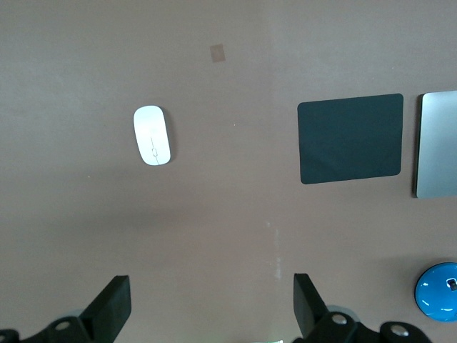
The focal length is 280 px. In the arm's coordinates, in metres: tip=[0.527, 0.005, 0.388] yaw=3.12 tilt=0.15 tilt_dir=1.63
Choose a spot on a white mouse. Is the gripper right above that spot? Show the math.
White mouse: at (151, 135)
Spot straight below the gripper: (222, 159)
Error right in the image ≈ -0.135 m
Error up in the image ≈ 0.051 m
Image right, in the arm's axes = (cos(yaw), sin(yaw)) = (cos(3.12), sin(3.12)) = (-1.000, 0.022)
Image up, in the arm's axes = (-sin(yaw), cos(yaw)) = (-0.022, -1.000)
Move = error right × image right + error up × image up = -0.135 × (-1.000, 0.022) + 0.051 × (-0.022, -1.000) = (0.134, -0.054) m
New position = tip + move = (0.527, 0.005) + (0.134, -0.054) = (0.661, -0.049) m
Length of the move = √(0.134² + (-0.054)²) = 0.144 m
Lined up (within 0.02 m)? 0.144 ≥ 0.02, so no
